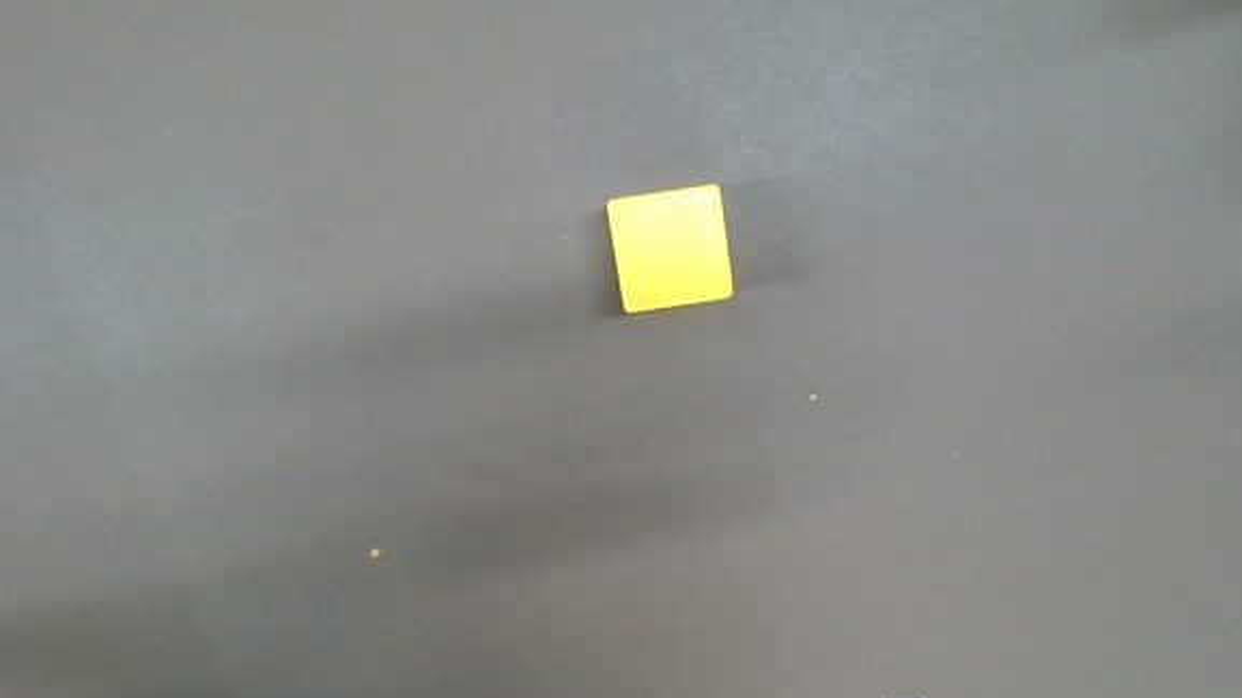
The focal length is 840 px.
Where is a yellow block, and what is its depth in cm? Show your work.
Location: (672, 255)
Endpoints: (663, 193), (679, 304)
Size in the image = sqrt((679 - 663)^2 + (304 - 193)^2) = 112 px
Actual size: about 4.8 cm
Depth = focal length * actual size / size in the image = 840 * 4.8 / 112 = 36.0 cm
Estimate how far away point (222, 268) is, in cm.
40.7
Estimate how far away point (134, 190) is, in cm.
39.8
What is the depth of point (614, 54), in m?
0.38
